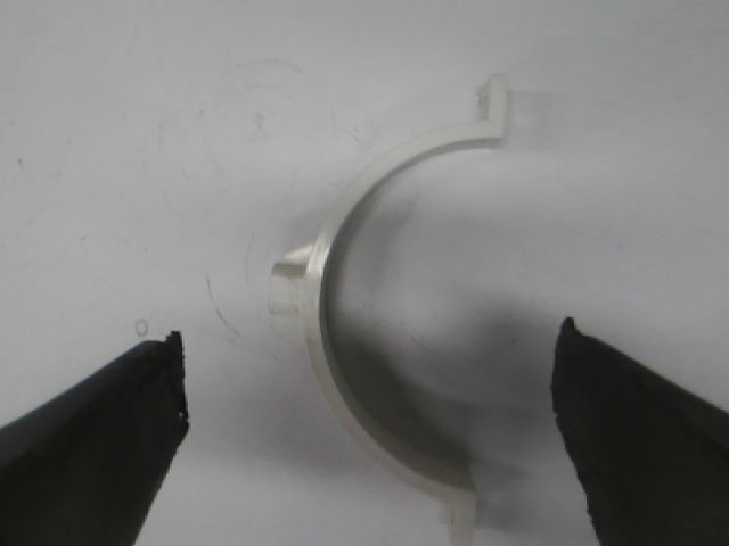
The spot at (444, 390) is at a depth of 20.2 centimetres.
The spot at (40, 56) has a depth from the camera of 21.1 centimetres.
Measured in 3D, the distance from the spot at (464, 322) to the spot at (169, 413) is 12.4 centimetres.
